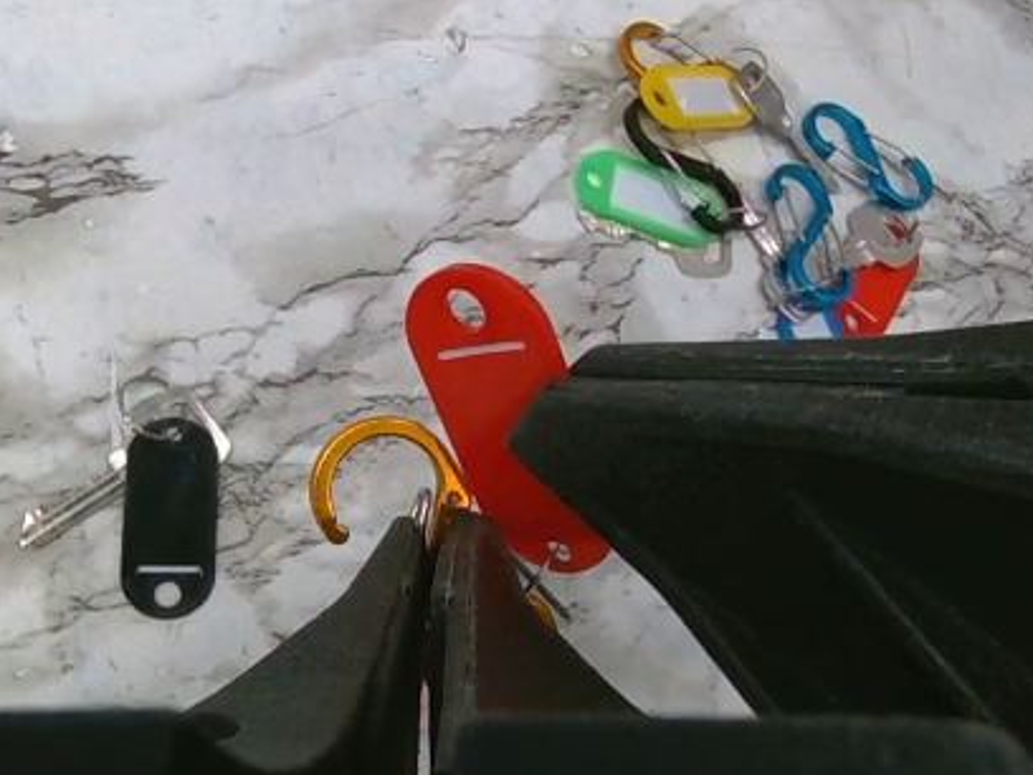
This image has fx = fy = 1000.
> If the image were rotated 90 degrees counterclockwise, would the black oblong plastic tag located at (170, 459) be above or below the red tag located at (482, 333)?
below
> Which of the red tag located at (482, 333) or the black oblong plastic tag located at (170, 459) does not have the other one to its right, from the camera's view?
the red tag
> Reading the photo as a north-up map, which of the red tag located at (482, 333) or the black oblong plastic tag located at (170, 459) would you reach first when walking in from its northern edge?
the red tag
